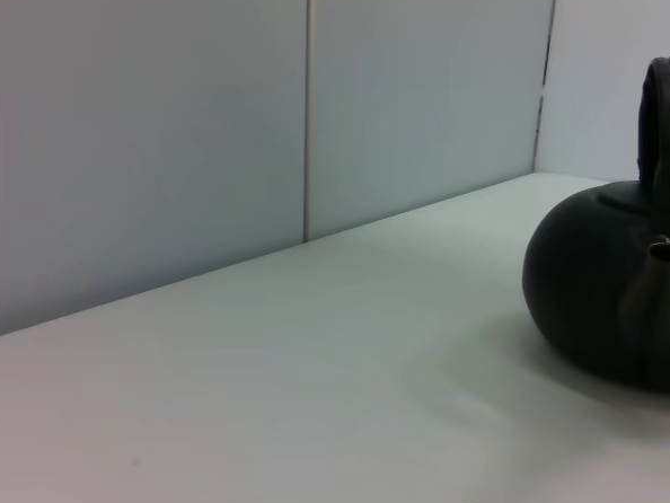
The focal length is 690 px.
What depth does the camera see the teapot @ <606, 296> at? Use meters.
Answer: about 0.317 meters
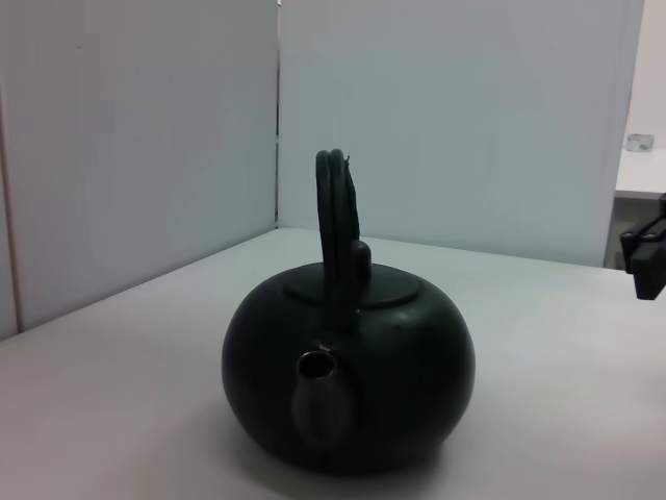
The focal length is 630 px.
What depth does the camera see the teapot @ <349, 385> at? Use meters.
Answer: about 0.269 meters
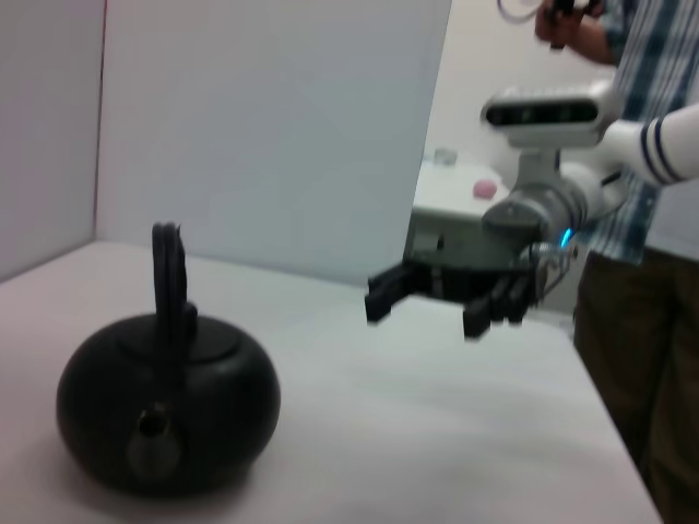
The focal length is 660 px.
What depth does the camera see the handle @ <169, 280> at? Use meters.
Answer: about 0.376 meters
